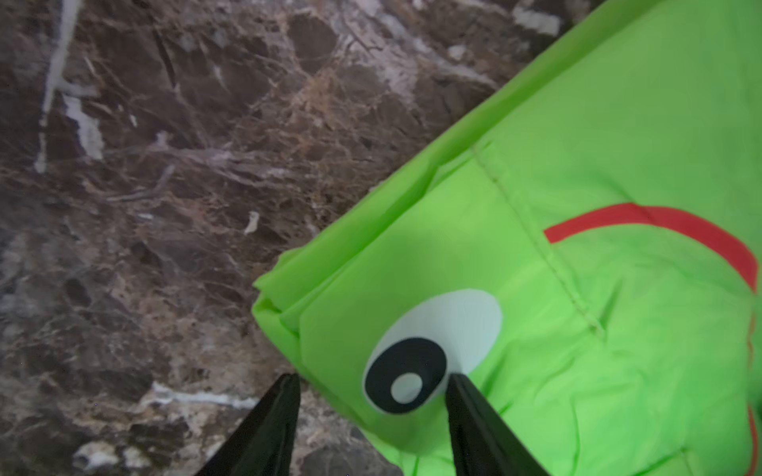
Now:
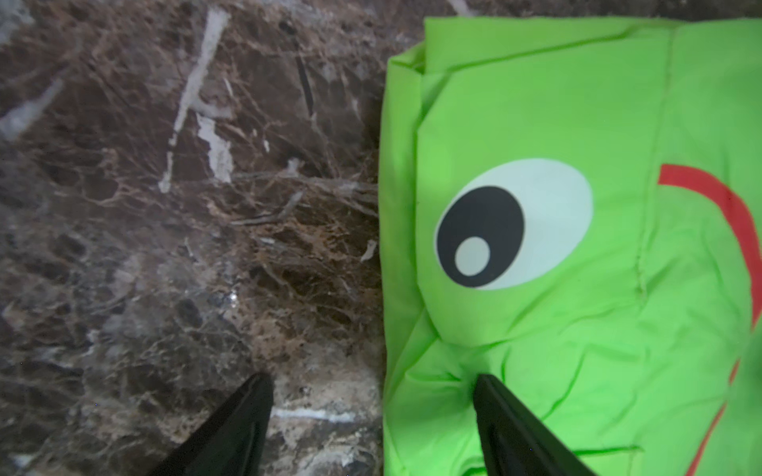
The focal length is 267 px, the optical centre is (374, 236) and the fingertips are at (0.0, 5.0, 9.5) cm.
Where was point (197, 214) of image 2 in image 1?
[74, 192]
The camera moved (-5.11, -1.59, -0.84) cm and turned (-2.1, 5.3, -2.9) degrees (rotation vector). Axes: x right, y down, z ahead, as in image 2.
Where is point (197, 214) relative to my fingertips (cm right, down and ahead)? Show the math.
Same point in image 1: (74, 192)
Lens distortion: small
Corrected for the turn = (74, 192) rotated by (2.1, -5.3, 2.9) degrees = (12, 158)
Disparity in x = 12 - 197 = -185 px
Pixels from centre = 12 - 374 = -362 px
Depth = (focal length * move right - pixels from centre * move ahead) / disparity = (267 * (-5.11) - (-362) * (-0.84)) / (-185) = (-1364.37 - 304.08) / (-185) = -1668.45 / (-185) = 9.0 cm
Right of the camera = (x - centre x) * depth / focal length = (197 - 374) * 9.0 / 267 = -6.0 cm
Down from the camera = (y - centre y) * depth / focal length = (214 - 236) * 9.0 / 267 = -0.7 cm
From the fingertips = (right, down, depth) - fingertips = (-6.0, -0.7, 9.0) - (0.0, 5.0, 9.5) = (-6.0, -5.7, -0.5) cm
Between the fingers? no
